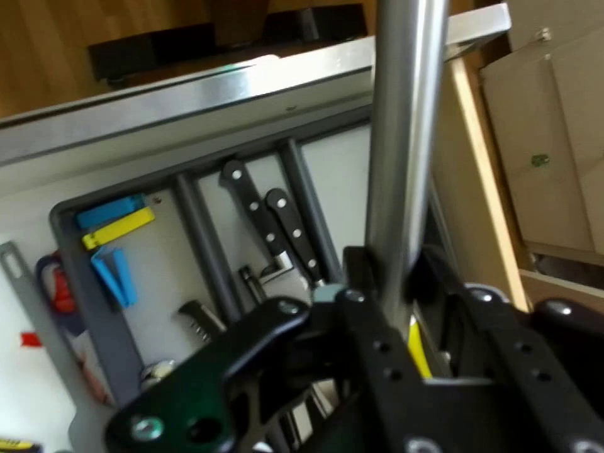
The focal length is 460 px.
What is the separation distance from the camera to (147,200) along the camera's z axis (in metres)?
0.436

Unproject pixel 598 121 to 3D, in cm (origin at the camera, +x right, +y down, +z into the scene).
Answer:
(57.9, -20.6, 90.2)

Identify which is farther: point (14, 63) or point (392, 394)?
point (14, 63)

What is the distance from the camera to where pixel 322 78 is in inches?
12.53

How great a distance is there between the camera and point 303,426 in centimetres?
47.5

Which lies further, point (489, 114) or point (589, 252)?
point (489, 114)

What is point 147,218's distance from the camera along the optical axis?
42.8 cm

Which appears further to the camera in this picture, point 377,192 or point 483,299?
point 377,192

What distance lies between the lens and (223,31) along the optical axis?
3.422ft

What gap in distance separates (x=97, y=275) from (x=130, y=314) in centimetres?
4.8

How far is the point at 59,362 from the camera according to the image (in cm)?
43.3

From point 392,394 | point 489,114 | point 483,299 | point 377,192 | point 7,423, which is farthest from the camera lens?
point 489,114

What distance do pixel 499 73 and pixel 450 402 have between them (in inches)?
48.64

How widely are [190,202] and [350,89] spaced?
0.175 m

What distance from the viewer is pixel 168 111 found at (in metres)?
0.300

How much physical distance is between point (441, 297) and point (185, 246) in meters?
0.344

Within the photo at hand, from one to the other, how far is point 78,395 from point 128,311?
0.300 ft

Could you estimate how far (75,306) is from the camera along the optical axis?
1.404ft

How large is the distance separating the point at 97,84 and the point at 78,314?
2.633 feet

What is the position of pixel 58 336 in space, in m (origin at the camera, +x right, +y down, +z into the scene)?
(-0.227, 0.102, 0.431)

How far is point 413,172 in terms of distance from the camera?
142 millimetres

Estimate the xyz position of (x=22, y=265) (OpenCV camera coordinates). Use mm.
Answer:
(-255, 35, 424)

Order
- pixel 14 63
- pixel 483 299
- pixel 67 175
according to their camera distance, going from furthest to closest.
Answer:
pixel 14 63 → pixel 67 175 → pixel 483 299
